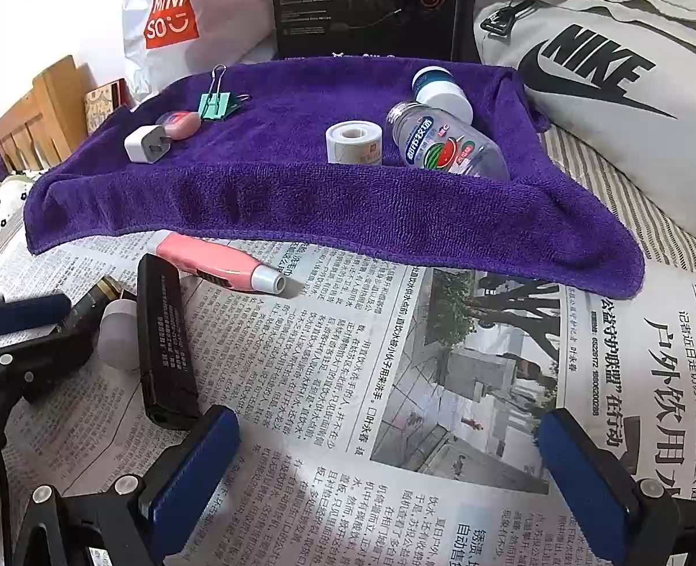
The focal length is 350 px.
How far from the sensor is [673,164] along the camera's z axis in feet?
0.479

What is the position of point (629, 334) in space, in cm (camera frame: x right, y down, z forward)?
(11.7, 2.0, 11.2)

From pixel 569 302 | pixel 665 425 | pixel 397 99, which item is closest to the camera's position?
pixel 665 425

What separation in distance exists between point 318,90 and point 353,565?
33.7cm

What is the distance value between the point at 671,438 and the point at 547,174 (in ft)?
0.390

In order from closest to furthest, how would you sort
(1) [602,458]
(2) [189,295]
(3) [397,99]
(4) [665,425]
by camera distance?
1. (1) [602,458]
2. (4) [665,425]
3. (2) [189,295]
4. (3) [397,99]

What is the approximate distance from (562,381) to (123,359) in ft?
0.552

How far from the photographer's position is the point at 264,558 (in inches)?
3.08

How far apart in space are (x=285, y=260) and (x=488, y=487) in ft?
0.403

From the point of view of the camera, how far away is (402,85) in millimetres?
271

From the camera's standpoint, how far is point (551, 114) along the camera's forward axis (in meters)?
0.238

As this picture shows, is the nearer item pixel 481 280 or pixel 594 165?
pixel 481 280

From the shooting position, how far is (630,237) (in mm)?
117

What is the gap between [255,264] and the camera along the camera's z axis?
14.1cm

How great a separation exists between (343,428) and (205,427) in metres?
0.044

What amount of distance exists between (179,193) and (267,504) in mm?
146

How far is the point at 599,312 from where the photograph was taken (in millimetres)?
122

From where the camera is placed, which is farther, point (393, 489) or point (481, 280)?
point (481, 280)

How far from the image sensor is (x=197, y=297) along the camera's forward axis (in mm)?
150

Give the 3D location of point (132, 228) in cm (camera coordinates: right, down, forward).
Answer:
(-13.4, -3.6, 18.8)

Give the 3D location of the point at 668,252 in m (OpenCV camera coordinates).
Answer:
(0.190, -0.024, 0.146)

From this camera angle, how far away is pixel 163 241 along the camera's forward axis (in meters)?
0.162
